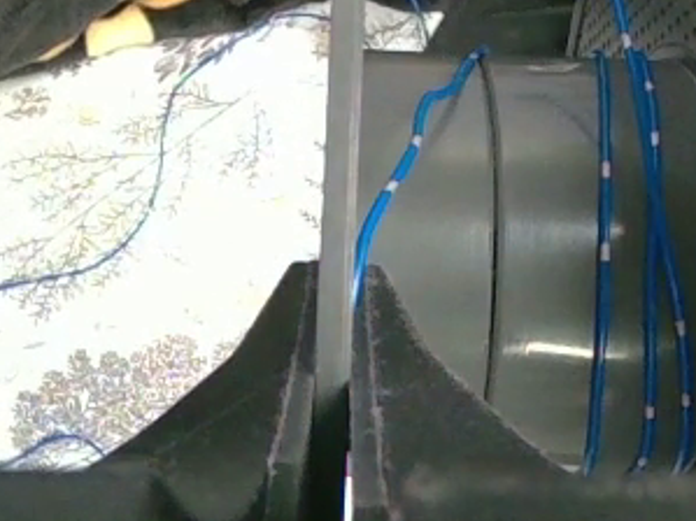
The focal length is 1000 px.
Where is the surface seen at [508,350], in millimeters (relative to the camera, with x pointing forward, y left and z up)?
(160, -25, -14)

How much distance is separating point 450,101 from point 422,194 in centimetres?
1.9

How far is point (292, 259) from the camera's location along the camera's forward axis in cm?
48.1

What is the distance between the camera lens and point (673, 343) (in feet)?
0.519

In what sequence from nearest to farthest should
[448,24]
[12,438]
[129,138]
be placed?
[448,24] → [12,438] → [129,138]

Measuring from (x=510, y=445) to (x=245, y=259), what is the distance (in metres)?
0.398

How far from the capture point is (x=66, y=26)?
16.50 inches

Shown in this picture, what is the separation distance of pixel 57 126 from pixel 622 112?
36.3cm

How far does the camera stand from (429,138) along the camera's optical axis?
0.162m

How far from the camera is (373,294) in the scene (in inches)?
5.07

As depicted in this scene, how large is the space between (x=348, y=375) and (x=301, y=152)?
15.75 inches

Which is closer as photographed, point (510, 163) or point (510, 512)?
point (510, 512)

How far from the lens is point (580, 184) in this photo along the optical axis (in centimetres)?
16.1

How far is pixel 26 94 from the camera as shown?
47.8cm

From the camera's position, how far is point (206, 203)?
0.479m

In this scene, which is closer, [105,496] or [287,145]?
[105,496]

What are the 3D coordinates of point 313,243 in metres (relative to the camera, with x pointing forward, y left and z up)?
(0.484, 0.017, 0.009)

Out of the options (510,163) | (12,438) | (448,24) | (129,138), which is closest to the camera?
(510,163)

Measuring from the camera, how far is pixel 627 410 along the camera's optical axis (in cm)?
16.4

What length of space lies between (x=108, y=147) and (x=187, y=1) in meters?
0.081

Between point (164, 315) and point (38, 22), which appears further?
point (164, 315)

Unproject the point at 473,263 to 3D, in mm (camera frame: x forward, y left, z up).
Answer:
(158, -20, 0)

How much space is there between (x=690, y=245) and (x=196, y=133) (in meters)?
0.360
